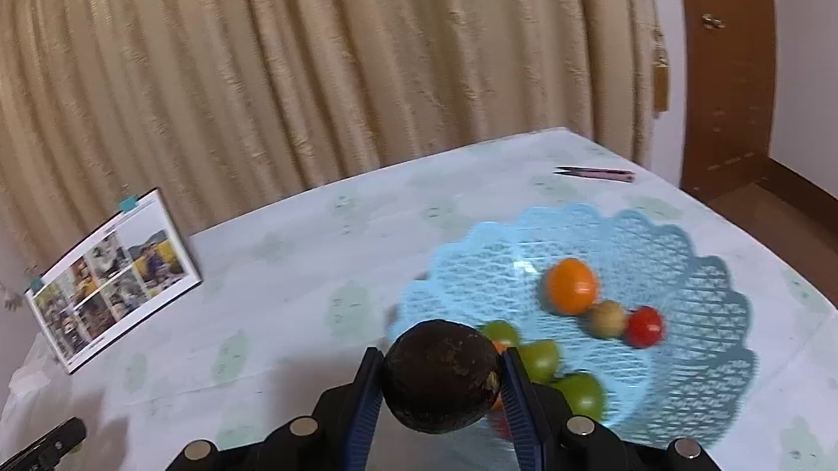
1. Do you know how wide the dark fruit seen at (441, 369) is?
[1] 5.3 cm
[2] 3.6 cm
[2]
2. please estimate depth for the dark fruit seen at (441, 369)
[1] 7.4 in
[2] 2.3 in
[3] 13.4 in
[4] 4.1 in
[4]
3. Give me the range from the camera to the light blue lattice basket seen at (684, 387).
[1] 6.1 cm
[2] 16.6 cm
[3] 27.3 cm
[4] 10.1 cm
[2]
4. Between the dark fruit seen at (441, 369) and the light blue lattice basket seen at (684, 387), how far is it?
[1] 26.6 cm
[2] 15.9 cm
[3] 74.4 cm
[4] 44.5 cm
[2]
